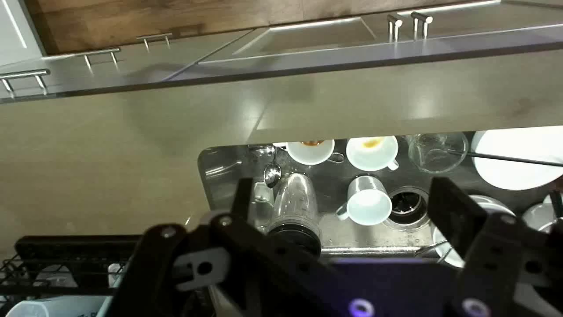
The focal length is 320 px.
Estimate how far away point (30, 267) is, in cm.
62.8
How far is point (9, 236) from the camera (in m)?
0.635
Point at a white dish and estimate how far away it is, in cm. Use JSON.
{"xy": [532, 143], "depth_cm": 53.8}
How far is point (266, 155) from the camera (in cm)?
68.7
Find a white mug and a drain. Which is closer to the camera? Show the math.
White mug: at (366, 208), depth ≈ 66.0 cm
Drain: at (407, 218), depth ≈ 74.2 cm
Depths: 66.0 < 74.2
Closer: white mug
